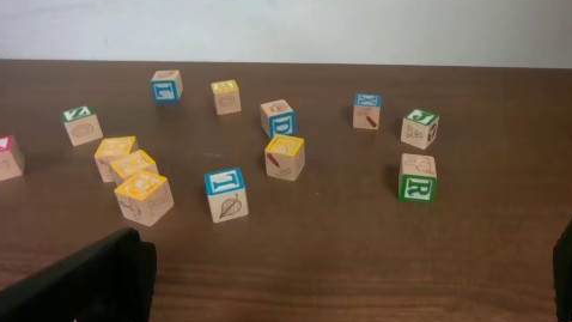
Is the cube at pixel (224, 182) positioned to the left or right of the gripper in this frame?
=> I'd say left.
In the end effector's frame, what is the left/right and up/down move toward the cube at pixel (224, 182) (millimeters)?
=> Move 93 mm left and 118 mm down.
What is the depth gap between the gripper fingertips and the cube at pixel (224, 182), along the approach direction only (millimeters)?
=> 198 mm more.
